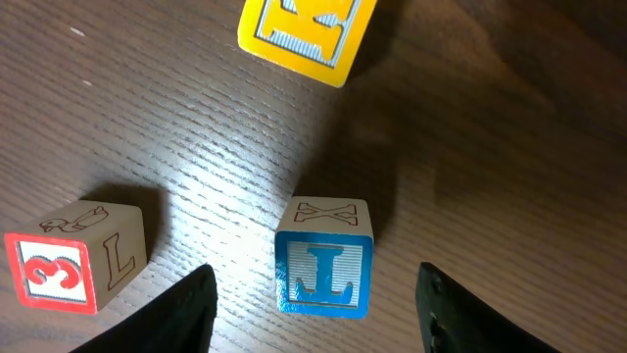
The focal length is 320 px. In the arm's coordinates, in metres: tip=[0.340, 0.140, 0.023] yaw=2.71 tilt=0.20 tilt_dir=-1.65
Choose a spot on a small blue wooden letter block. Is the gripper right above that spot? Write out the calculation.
Small blue wooden letter block: pixel (323, 239)
Where the gripper would land: (311, 283)
Error right in the image ≈ 0.004 m
Error up in the image ≈ 0.015 m
Image right, in the arm's axes = (cos(yaw), sin(yaw)) = (cos(2.71), sin(2.71)) = (-0.908, 0.418)
Image up, in the arm's axes = (-sin(yaw), cos(yaw)) = (-0.418, -0.908)
Move = error right * image right + error up * image up = 0.004 * (-0.908, 0.418) + 0.015 * (-0.418, -0.908) = (-0.010, -0.012) m
Goal = tip + move = (0.340, 0.140) + (-0.010, -0.012) = (0.330, 0.128) m
Distance to move = sqrt((-0.010)^2 + (-0.012)^2) = 0.016 m
Lined up (within 0.02 m)? 0.016 < 0.02, so yes
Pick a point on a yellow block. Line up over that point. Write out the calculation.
Yellow block: pixel (304, 33)
Where the gripper would land: (311, 283)
Error right in the image ≈ -0.002 m
Error up in the image ≈ 0.072 m
Image right, in the arm's axes = (cos(yaw), sin(yaw)) = (cos(2.71), sin(2.71)) = (-0.908, 0.418)
Image up, in the arm's axes = (-sin(yaw), cos(yaw)) = (-0.418, -0.908)
Move = error right * image right + error up * image up = -0.002 * (-0.908, 0.418) + 0.072 * (-0.418, -0.908) = (-0.028, -0.066) m
Goal = tip + move = (0.340, 0.140) + (-0.028, -0.066) = (0.312, 0.074) m
Distance to move = sqrt((-0.028)^2 + (-0.066)^2) = 0.072 m
Lined up to begin with (within 0.02 m)? 0.072 >= 0.02, so no
